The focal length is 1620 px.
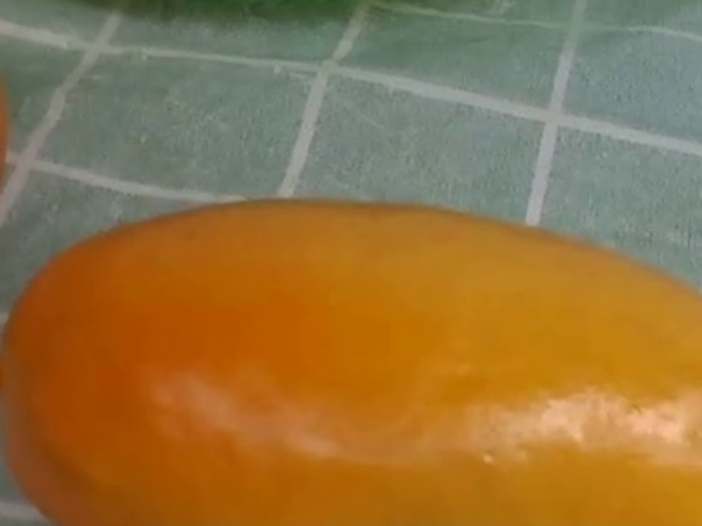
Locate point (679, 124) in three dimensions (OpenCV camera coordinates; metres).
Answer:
(0.069, -0.030, 0.339)

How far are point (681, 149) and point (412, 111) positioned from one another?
56 millimetres

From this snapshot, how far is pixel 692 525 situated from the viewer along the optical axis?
0.22 metres

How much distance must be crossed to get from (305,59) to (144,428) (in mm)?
149

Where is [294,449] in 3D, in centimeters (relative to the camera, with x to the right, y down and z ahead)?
(-0.7, 2.4, 20.8)

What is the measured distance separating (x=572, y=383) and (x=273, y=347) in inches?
1.55

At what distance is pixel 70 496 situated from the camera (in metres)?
0.22

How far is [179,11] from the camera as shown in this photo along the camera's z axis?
354 millimetres

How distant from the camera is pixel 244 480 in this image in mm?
209

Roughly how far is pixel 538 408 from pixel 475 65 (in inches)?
5.96

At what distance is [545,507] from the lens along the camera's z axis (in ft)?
0.70

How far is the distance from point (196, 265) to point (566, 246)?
5.5cm

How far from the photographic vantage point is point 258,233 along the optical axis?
0.751ft

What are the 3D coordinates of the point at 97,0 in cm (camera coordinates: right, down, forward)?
(-5.3, -5.5, 35.6)

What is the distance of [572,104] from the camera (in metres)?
0.34

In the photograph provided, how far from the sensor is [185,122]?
32.9 cm

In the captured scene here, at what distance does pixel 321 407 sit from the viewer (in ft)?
0.68

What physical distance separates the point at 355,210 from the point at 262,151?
85 mm
